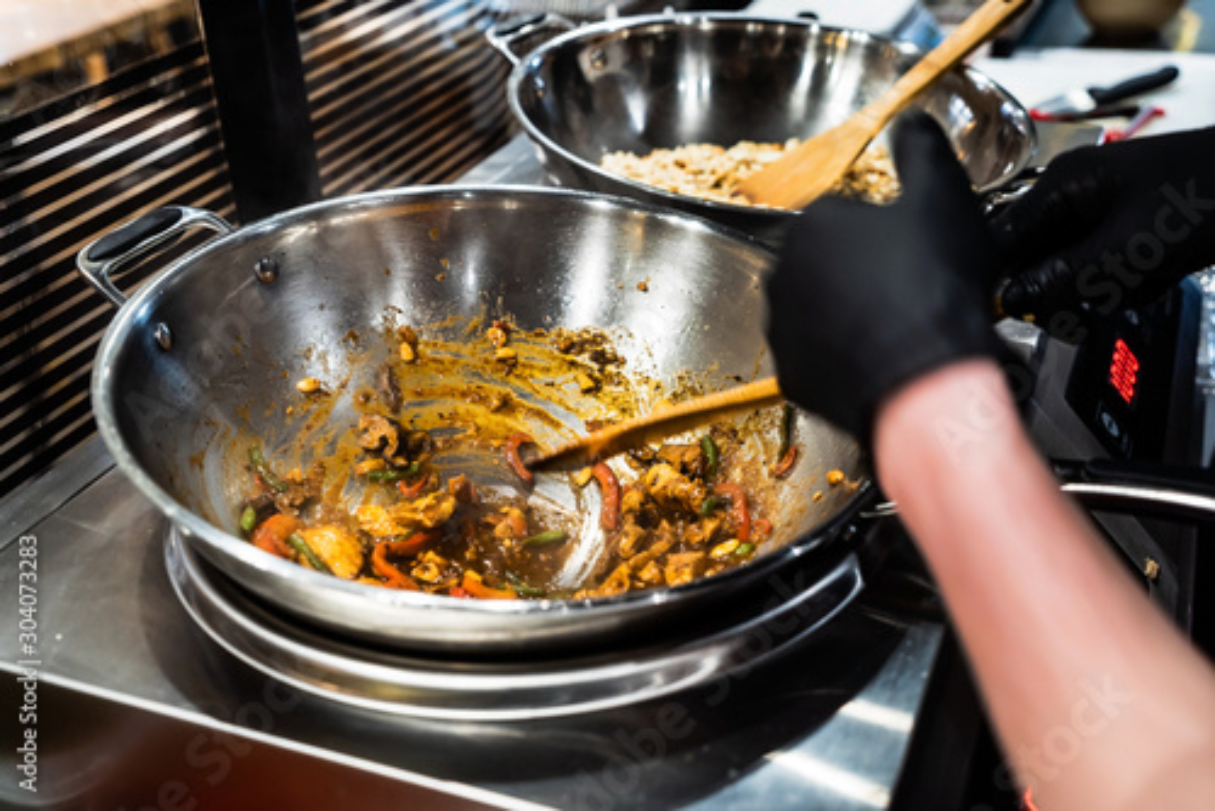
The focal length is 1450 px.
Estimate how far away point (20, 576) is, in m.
0.647
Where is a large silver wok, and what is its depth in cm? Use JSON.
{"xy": [424, 275], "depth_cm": 77.9}
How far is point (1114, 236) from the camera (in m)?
0.692
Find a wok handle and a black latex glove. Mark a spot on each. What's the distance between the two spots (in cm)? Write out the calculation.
Wok handle: at (139, 244), depth ≈ 67.9 cm
Black latex glove: at (883, 285), depth ≈ 52.0 cm
Offset in the image plane ≈ 31.9 cm
Depth offset = 67.9 - 52.0 = 15.9 cm
Total distance = √(offset in the image plane² + depth offset²) = √(31.9² + 15.9²) = 35.6 cm
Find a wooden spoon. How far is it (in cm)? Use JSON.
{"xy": [657, 426], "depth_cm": 67.6}
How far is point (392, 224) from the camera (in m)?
0.754
